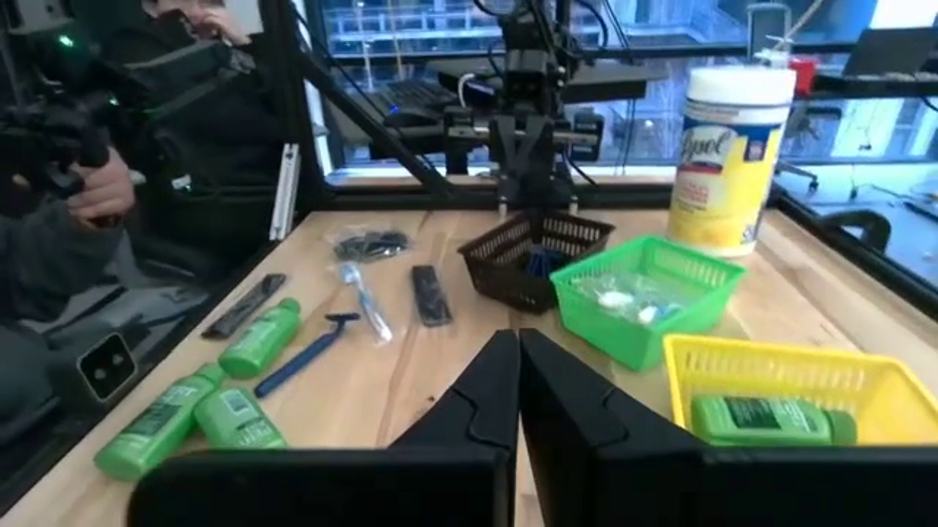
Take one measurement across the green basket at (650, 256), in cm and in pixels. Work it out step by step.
True size ≈ 16.5 cm
Edge pixels: (573, 332), (734, 265)
Size in pixels = √((734 - 573)² + (332 - 265)²) = 174 px
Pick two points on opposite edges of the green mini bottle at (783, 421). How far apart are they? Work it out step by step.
True size ≈ 10.3 cm
Edge pixels: (692, 421), (855, 421)
Size in pixels = 855 - 692 = 163 px
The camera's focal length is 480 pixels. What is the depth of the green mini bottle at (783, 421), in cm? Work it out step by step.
Depth = focal length · true size / size in pixels = 480 · 10.3 / 163 = 30.3 cm
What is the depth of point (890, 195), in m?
3.35
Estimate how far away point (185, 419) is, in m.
0.34
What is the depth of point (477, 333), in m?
0.46
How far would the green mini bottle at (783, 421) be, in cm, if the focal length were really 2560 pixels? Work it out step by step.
Depth = focal length · true size / size in pixels = 2560 · 10.3 / 163 = 161.8 cm
